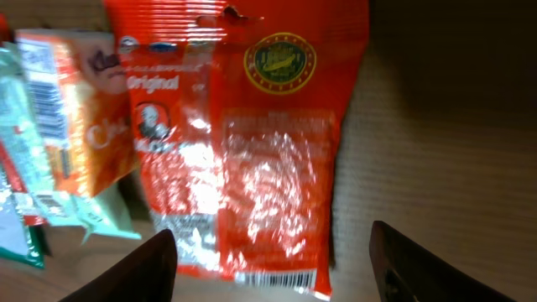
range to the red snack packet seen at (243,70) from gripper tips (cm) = 7
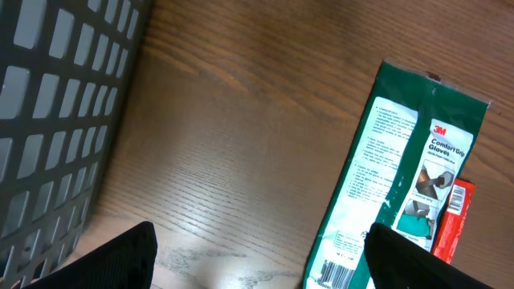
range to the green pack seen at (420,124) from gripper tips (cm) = 27
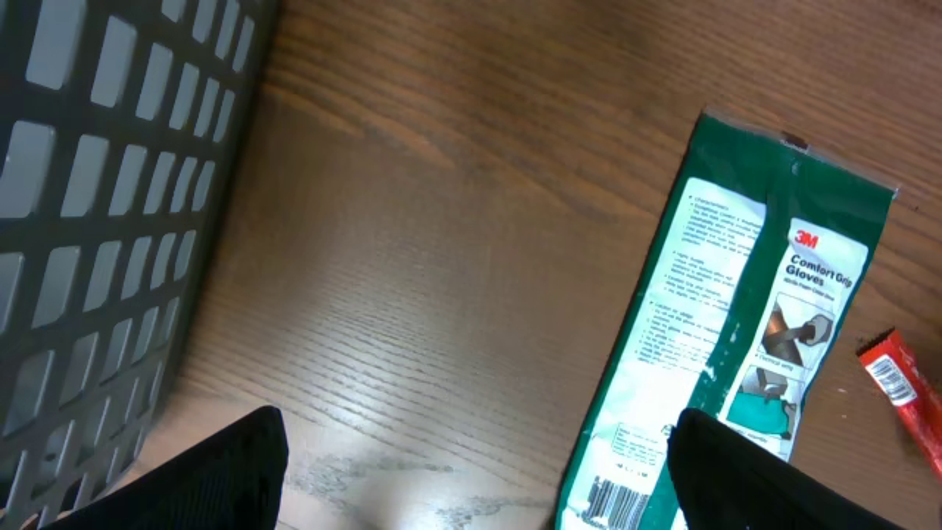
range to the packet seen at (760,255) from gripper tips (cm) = 26
